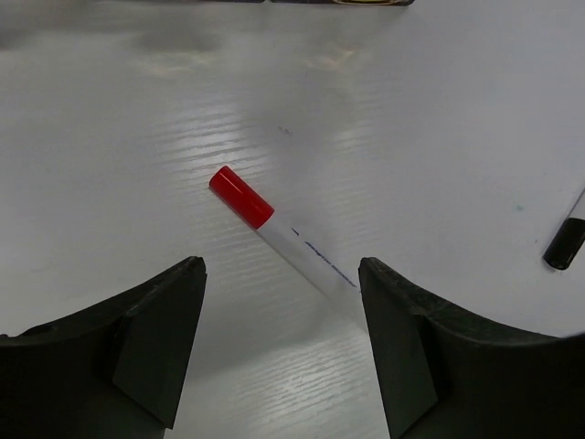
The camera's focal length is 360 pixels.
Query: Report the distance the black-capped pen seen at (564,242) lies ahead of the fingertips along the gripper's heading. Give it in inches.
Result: 1.4 in
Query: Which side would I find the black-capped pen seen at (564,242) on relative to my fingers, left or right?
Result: right
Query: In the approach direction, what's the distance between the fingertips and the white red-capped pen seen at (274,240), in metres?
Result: 0.018 m
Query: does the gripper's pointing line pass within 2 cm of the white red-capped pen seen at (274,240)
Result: yes
